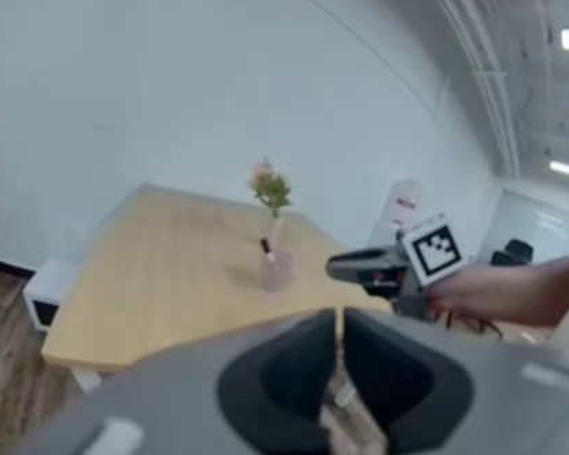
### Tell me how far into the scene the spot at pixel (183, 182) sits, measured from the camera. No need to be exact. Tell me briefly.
The camera is separated from the spot at pixel (183, 182) by 1.11 m.

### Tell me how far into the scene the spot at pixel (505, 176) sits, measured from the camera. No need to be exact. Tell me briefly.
The camera is separated from the spot at pixel (505, 176) by 2.97 m.

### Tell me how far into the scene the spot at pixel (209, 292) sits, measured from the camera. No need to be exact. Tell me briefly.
The camera is separated from the spot at pixel (209, 292) by 0.48 m.

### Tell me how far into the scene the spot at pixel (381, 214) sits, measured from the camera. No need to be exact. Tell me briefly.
The camera is separated from the spot at pixel (381, 214) by 1.91 m.

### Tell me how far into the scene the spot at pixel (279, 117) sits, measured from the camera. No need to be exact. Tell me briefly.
The camera is separated from the spot at pixel (279, 117) by 1.15 m.

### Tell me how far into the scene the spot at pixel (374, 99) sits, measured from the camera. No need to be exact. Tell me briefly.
The camera is separated from the spot at pixel (374, 99) by 1.34 m.

